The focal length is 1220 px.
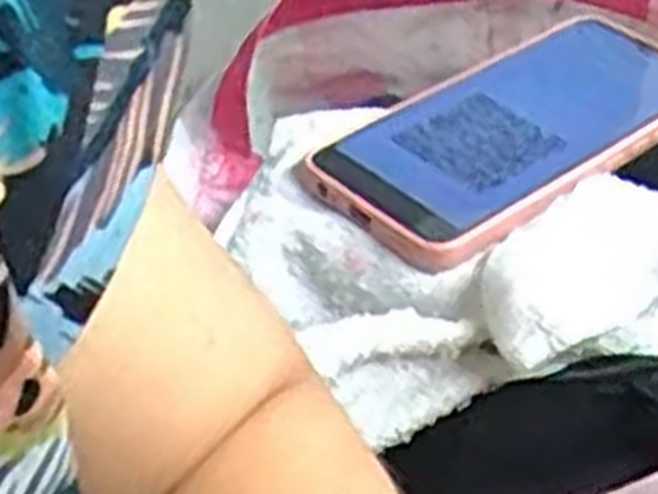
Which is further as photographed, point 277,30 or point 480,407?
point 277,30

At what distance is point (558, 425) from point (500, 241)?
0.071m

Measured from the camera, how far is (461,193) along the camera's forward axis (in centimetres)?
44.5

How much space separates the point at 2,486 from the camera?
0.243m

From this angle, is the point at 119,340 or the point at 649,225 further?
the point at 649,225

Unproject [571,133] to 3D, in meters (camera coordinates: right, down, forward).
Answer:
(0.094, -0.044, 0.469)

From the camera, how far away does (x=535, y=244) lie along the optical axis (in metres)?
0.421

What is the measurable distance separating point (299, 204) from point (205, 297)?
0.164 m

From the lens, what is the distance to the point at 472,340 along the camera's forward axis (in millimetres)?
406

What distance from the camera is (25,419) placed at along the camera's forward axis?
236 mm

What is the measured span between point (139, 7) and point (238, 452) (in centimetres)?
10.1

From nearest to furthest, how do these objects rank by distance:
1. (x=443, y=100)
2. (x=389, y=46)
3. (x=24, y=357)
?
1. (x=24, y=357)
2. (x=443, y=100)
3. (x=389, y=46)

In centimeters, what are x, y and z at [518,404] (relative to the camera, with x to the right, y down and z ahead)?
(6.2, 5.1, 39.4)

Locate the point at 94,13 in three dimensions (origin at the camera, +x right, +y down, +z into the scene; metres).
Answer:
(-0.045, -0.045, 0.245)

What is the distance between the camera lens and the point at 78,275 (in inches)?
9.74

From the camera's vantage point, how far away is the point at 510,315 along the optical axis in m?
0.384

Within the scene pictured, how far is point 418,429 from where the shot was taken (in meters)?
0.401

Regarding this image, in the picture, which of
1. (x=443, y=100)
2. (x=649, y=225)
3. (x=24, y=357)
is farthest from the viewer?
(x=443, y=100)

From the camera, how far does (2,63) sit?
0.229m

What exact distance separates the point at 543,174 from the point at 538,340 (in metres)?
0.094

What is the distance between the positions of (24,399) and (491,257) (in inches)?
8.38

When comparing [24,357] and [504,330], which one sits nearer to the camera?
[24,357]

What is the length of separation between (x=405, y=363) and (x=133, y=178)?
17.8 cm
